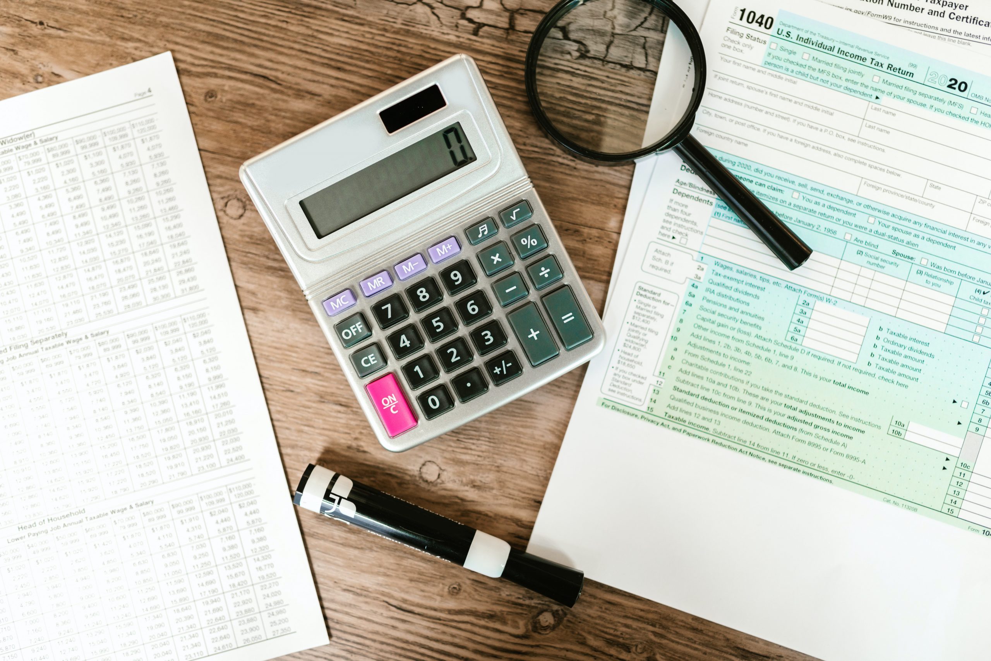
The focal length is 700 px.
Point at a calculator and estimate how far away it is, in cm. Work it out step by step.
Location: (425, 254)
Edges: (351, 111), (503, 402)
Size in the image = √((503 - 351)² + (402 - 111)²) = 328 px
Physical size ≈ 14.6 cm
Distance = focal length · physical size / size in the image = 700 · 14.6 / 328 = 31.2 cm
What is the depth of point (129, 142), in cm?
33.9
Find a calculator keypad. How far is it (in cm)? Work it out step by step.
Location: (461, 319)
Edges: (356, 371), (562, 268)
Size in the image = √((562 - 356)² + (371 - 268)²) = 230 px
Physical size ≈ 10.2 cm
Distance = focal length · physical size / size in the image = 700 · 10.2 / 230 = 31.0 cm
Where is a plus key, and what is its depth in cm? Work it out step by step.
Location: (532, 334)
Edges: (518, 307), (546, 361)
Size in the image = √((546 - 518)² + (361 - 307)²) = 61 px
Physical size ≈ 2.7 cm
Distance = focal length · physical size / size in the image = 700 · 2.7 / 61 = 31.0 cm
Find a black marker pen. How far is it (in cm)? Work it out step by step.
Location: (433, 533)
Edges: (300, 482), (580, 591)
Size in the image = √((580 - 300)² + (591 - 482)²) = 300 px
Physical size ≈ 13.9 cm
Distance = focal length · physical size / size in the image = 700 · 13.9 / 300 = 32.4 cm
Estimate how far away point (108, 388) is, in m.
0.341
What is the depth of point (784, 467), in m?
0.336
